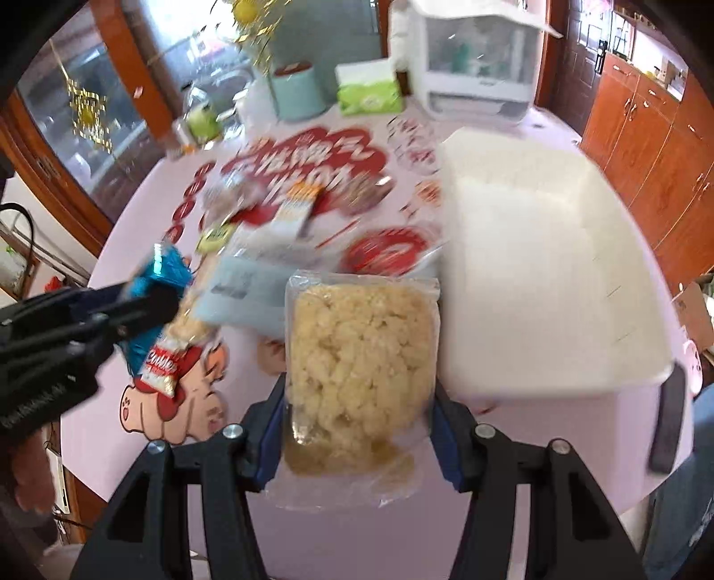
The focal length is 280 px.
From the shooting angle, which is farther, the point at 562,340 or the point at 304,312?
the point at 562,340

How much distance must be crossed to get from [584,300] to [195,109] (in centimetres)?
83.4

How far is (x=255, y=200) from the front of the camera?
1.178 ft

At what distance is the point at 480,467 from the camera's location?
0.06m

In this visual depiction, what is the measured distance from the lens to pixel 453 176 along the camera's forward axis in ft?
1.11

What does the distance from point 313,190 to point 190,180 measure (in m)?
0.35

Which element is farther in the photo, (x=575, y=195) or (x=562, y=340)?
(x=575, y=195)

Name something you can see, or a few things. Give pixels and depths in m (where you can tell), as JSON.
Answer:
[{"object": "light blue pack", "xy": [241, 286], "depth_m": 0.260}, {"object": "blue packet", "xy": [163, 268], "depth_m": 0.108}, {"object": "white appliance", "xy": [473, 63]}, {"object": "green packet", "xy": [214, 237], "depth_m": 0.341}, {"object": "white bin", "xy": [536, 268], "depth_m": 0.269}, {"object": "teal canister", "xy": [297, 92], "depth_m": 0.438}]

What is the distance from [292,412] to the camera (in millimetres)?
92

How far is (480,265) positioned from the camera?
0.920 ft

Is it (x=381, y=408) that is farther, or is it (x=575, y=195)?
(x=575, y=195)

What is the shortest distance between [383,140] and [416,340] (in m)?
0.45

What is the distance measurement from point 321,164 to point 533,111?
0.60 m

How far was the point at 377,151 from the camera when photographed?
1.329 ft

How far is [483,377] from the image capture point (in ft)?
0.75

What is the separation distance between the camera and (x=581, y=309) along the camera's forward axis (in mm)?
238

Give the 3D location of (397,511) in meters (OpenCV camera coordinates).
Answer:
(0.035, 0.179, 0.188)

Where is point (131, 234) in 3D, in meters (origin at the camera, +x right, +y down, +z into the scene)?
(-0.496, -0.159, 0.430)
